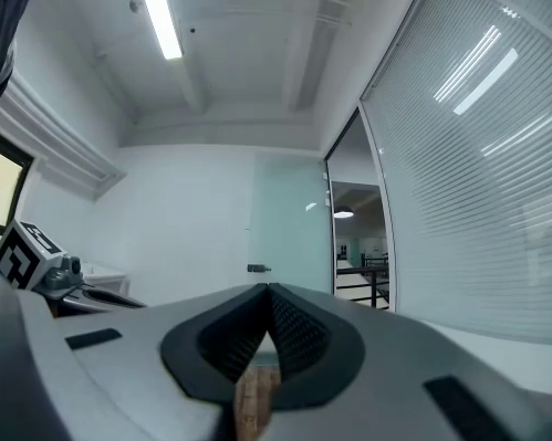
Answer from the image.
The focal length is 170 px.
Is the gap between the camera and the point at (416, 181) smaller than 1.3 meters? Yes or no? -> yes
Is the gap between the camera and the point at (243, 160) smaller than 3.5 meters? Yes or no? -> yes
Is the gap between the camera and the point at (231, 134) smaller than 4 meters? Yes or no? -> yes
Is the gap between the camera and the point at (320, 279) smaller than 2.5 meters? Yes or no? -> yes
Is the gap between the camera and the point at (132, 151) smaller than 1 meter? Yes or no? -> no
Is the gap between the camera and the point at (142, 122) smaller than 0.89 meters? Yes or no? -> no
